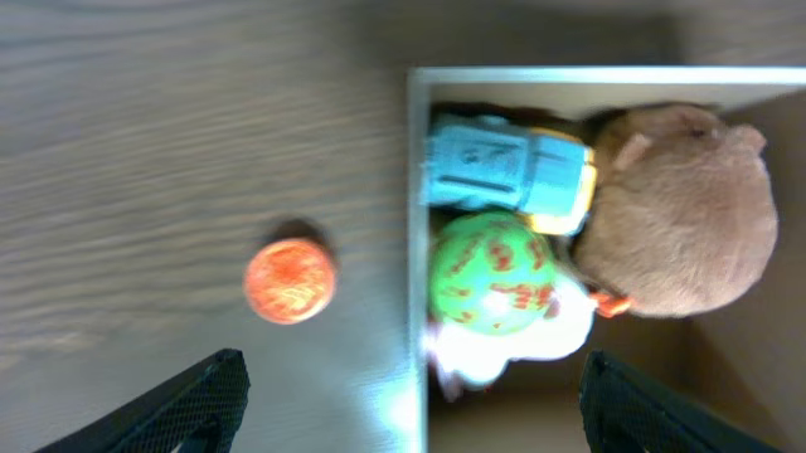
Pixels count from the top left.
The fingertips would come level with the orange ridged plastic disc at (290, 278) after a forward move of 14.4 cm.
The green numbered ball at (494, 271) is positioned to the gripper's right.
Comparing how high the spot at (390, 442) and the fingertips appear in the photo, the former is lower.
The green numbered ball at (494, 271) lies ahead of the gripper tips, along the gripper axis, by 8.9 cm.
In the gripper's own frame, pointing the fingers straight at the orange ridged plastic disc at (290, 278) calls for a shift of 7.2 cm left and 6.9 cm down.
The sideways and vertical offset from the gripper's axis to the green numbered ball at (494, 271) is 4.1 cm right and 2.8 cm down.
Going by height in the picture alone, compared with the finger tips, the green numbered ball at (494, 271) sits higher.
